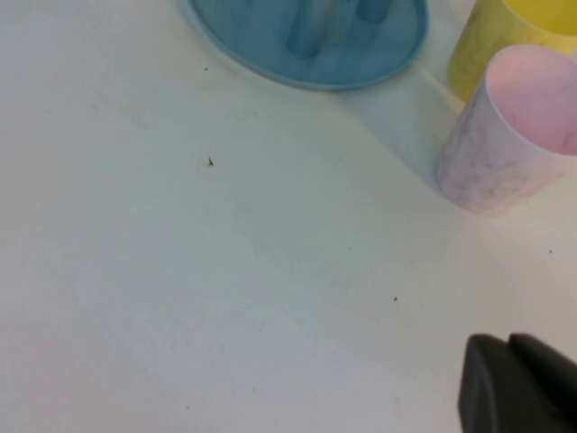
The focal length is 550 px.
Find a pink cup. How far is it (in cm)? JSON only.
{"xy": [511, 144], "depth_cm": 29.1}
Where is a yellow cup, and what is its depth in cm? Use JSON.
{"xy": [499, 24], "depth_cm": 34.6}
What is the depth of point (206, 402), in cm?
27.8
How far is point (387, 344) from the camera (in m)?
0.31
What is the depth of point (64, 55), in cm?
35.3
